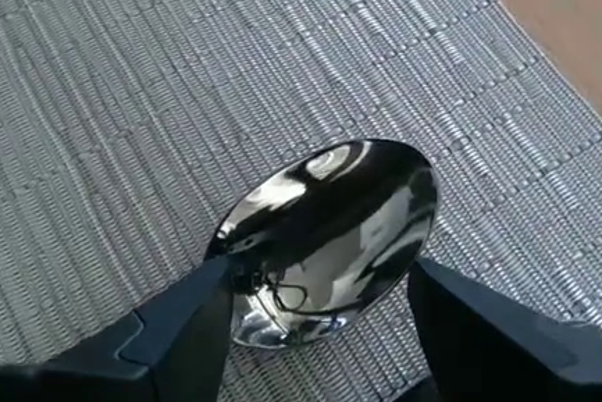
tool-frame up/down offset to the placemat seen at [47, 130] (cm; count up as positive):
2.8
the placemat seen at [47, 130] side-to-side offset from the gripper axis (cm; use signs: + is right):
-8.0
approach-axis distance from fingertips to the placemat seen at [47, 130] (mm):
37
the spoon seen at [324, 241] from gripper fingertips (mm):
9
